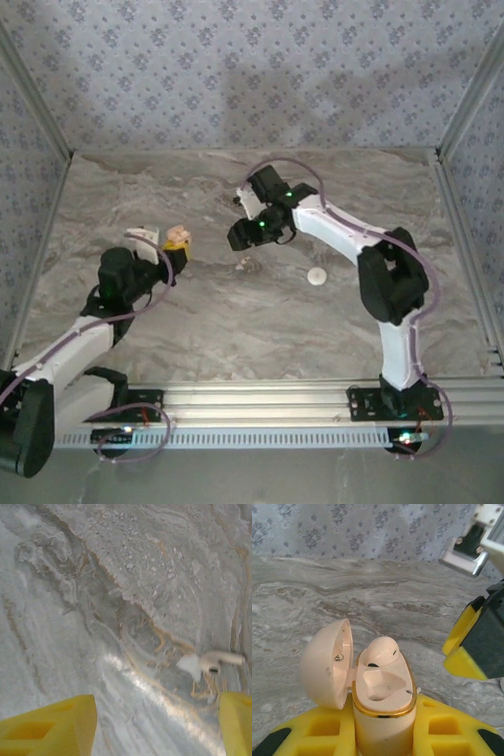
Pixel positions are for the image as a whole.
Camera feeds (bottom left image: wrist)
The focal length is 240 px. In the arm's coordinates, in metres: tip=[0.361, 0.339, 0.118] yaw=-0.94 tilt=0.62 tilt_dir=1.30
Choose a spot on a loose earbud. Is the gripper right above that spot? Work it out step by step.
Loose earbud: at (209, 663)
Spot straight below the gripper: (204, 667)
Error right in the image ≈ 0.004 m
Error up in the image ≈ 0.002 m
Image right, in the arm's axes = (cos(yaw), sin(yaw)) = (cos(-0.94), sin(-0.94)) = (0.590, -0.808)
Image up, in the arm's axes = (-sin(yaw), cos(yaw)) = (0.808, 0.590)
Move = error right × image right + error up × image up = 0.004 × (0.590, -0.808) + 0.002 × (0.808, 0.590) = (0.004, -0.002) m
Goal = tip + move = (0.361, 0.339) + (0.004, -0.002) = (0.365, 0.337) m
Length of the move = √(0.004² + (-0.002)²) = 0.004 m
Lined up (within 0.02 m)? 0.004 < 0.02, so yes
